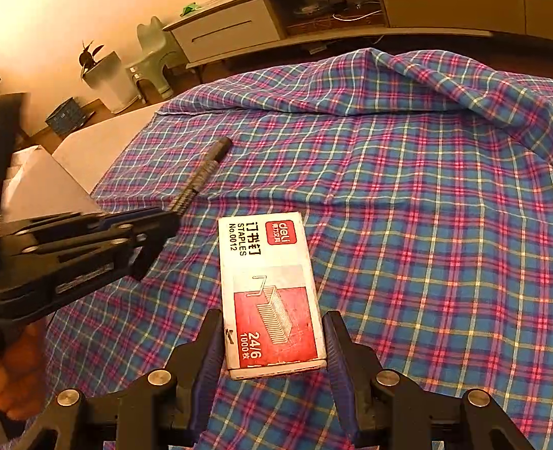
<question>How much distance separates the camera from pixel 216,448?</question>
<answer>13.8 cm</answer>
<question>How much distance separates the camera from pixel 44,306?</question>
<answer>10.7 cm</answer>
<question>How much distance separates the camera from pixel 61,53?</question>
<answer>214.2 cm</answer>
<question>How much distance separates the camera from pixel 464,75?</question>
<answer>18.8 cm</answer>
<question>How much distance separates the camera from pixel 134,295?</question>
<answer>23.1 cm</answer>
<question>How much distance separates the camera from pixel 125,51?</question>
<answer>197.8 cm</answer>
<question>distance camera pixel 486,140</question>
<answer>19.2 cm</answer>
